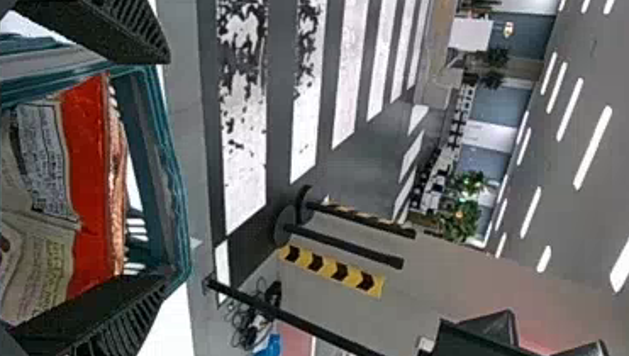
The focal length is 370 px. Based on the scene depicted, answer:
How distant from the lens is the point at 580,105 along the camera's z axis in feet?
21.542

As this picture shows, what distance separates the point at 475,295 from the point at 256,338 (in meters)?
1.560

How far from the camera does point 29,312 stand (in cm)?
18.7

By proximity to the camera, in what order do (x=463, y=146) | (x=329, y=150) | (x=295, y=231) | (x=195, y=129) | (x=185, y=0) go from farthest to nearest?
(x=463, y=146), (x=329, y=150), (x=295, y=231), (x=195, y=129), (x=185, y=0)

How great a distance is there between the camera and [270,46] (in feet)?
6.470

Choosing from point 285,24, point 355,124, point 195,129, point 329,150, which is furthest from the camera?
point 355,124

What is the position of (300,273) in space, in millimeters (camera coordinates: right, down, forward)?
(-106, 727, 2811)

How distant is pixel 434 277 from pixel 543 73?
1206.0 cm

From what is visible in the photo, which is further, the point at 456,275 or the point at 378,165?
the point at 378,165

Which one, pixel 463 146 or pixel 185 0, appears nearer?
pixel 185 0

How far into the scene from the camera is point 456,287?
2.557m

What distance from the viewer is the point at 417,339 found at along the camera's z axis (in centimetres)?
251.6

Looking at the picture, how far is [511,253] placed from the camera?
8764 mm

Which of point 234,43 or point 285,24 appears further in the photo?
point 285,24

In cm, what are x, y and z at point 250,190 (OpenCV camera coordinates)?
(-38.3, 7.4, 217.8)

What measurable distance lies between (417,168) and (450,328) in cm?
790.7

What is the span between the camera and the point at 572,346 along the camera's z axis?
2.169 meters

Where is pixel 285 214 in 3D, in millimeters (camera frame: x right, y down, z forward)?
(-208, 258, 2630)

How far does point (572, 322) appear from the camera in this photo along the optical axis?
2.319m

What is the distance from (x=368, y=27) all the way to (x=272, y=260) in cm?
218.7

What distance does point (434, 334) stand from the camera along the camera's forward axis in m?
2.458

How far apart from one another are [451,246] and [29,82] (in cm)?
307.3

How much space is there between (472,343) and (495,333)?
0.165 metres
